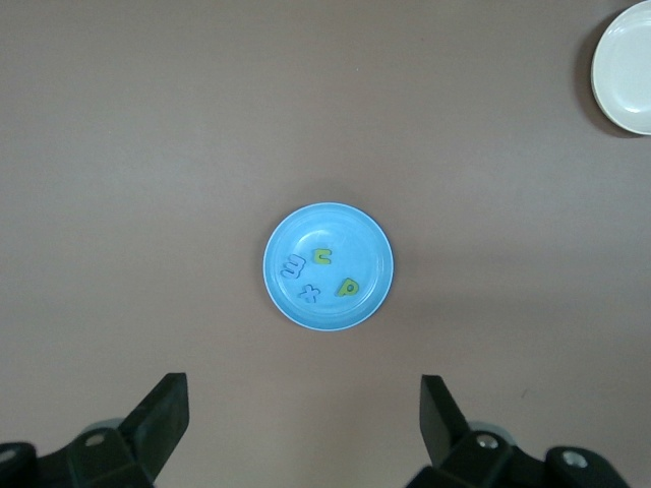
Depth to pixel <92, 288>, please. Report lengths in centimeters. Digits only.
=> 61.8
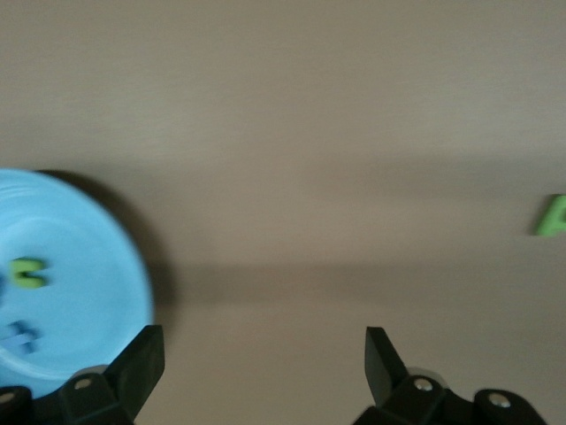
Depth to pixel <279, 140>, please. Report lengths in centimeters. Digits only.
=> 24.9
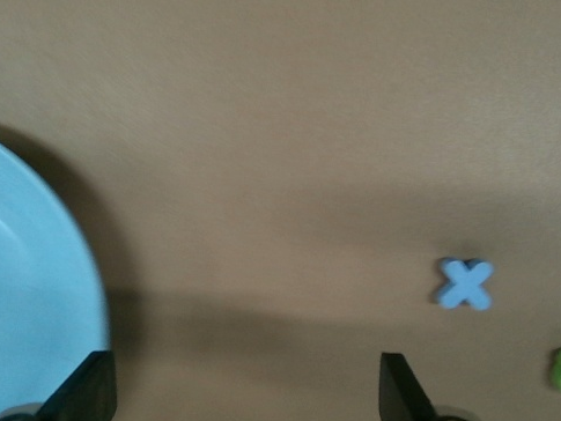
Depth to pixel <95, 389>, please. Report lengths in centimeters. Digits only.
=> 13.4
